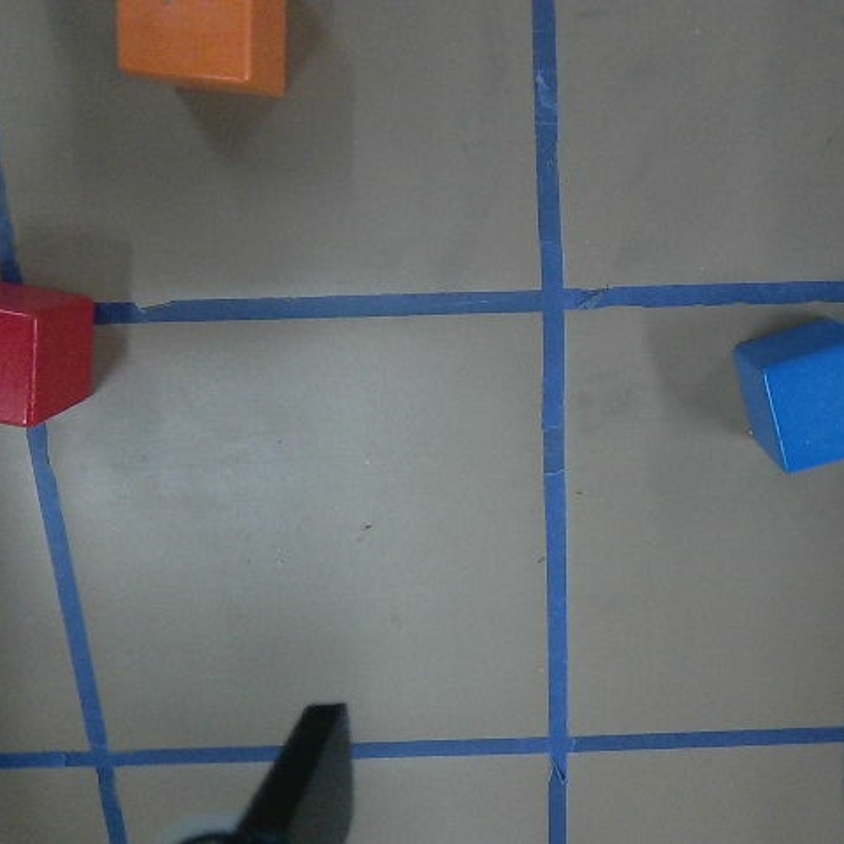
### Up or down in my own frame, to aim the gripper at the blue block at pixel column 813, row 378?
up

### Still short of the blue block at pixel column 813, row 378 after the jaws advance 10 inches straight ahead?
no

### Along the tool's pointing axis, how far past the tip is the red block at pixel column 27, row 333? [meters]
approx. 0.175 meters

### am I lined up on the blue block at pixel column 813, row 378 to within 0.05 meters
no

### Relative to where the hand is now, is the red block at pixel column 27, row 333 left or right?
left

